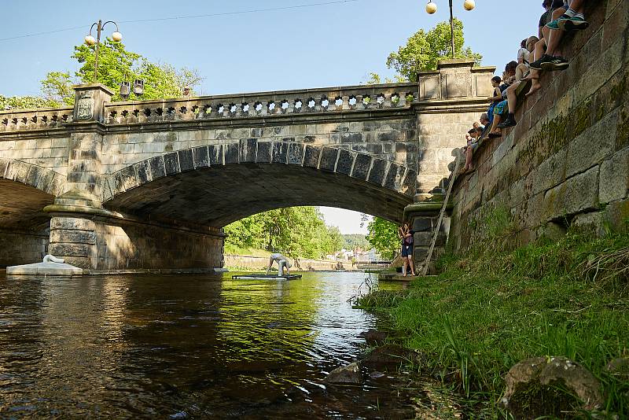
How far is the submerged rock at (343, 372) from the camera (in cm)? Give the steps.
Endpoints: (324, 379), (361, 372)
True size ≈ 19.2 cm
Apparent size = √((361 − 324)² + (379 − 372)²) = 38 px
Focal length ≈ 460 px
Distance = focal length × true size / apparent size = 460 × 19.2 / 38 = 232.4 cm
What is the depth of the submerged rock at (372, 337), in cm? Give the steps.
Endpoints: (359, 334), (386, 337)
True size ≈ 20.2 cm
Apparent size = √((386 − 359)² + (337 − 334)²) = 27 px
Distance = focal length × true size / apparent size = 460 × 20.2 / 27 = 344.1 cm
